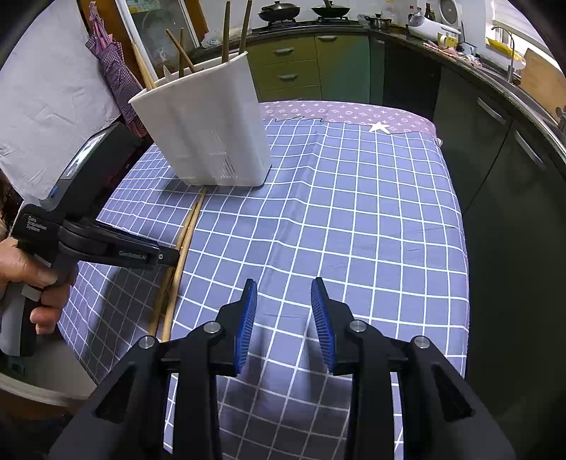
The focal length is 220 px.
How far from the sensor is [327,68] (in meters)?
1.26

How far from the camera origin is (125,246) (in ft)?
0.43

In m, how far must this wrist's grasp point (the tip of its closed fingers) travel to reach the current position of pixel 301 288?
0.07

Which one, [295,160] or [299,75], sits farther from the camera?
[299,75]

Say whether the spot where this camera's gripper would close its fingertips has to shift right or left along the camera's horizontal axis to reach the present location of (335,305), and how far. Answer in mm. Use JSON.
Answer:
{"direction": "right", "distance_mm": 24}

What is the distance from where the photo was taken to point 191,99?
16.8 centimetres

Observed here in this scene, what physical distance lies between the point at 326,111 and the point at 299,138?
10.4 centimetres

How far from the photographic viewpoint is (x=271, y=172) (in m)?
0.28

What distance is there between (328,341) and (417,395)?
0.04 m

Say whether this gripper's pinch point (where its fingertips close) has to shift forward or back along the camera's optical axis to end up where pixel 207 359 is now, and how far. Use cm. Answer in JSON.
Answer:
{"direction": "back", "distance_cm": 6.8}

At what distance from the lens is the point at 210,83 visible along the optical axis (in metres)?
0.15

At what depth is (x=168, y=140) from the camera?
22.5cm

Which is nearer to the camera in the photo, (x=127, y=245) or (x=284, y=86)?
(x=127, y=245)

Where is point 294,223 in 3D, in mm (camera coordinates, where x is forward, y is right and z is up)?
(232, 15, 10)

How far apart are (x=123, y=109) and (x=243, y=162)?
1.27 meters

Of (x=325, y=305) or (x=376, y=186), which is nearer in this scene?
(x=325, y=305)

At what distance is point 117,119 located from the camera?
0.92 metres

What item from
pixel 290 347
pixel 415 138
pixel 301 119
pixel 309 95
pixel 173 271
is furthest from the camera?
pixel 309 95

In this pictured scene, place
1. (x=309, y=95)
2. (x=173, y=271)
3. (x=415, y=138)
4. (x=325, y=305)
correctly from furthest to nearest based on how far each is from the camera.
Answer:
(x=309, y=95), (x=415, y=138), (x=173, y=271), (x=325, y=305)

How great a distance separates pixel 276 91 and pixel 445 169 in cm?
161.6

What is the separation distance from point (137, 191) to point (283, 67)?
150.2 centimetres

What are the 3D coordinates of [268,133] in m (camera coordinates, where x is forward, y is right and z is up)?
(0.339, -0.020, 0.167)

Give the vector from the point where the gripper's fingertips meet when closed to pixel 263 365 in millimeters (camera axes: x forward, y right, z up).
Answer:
(32, -16, -76)

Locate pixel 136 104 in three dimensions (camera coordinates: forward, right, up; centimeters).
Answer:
(17.6, -16.5, 14.8)

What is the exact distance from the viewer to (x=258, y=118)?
0.22 m

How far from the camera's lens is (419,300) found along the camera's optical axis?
0.535 feet

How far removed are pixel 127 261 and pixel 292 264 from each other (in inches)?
5.80
